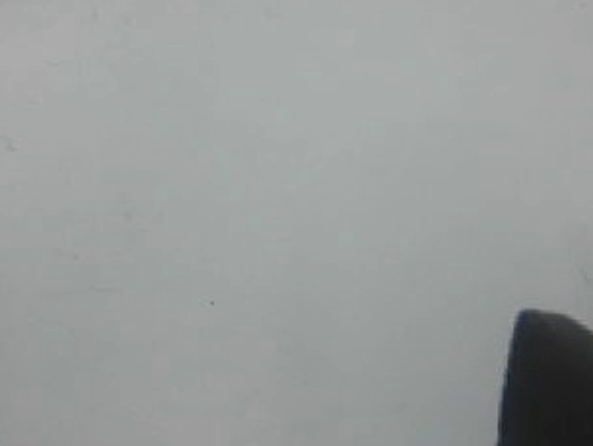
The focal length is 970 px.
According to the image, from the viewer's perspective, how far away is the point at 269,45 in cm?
50.4

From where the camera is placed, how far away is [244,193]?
44.3 cm

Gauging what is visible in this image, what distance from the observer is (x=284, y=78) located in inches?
19.29

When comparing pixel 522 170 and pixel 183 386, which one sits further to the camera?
pixel 522 170

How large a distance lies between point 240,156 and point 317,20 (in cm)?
10.8

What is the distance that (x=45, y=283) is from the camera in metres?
0.407

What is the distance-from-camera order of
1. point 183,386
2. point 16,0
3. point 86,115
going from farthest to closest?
point 16,0
point 86,115
point 183,386

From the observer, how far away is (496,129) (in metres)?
0.480

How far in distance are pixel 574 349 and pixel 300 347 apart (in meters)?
0.292

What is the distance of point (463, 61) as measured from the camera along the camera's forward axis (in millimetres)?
508

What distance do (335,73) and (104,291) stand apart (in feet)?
0.560

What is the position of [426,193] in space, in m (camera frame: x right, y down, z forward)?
(0.060, -0.014, 0.452)

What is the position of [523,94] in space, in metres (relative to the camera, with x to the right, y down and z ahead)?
(0.115, -0.065, 0.497)

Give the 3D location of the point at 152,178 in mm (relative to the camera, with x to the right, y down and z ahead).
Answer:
(-66, -20, 445)

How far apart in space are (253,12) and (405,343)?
21.1 centimetres

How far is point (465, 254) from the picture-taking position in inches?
17.05

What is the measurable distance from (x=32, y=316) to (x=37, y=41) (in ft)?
0.545

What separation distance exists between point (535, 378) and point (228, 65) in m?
0.397

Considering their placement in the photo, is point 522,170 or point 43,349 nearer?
point 43,349

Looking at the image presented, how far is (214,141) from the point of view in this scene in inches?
18.16

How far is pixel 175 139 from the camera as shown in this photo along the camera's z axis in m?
0.460

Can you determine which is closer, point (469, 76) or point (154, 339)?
point (154, 339)

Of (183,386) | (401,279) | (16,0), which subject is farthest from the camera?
(16,0)
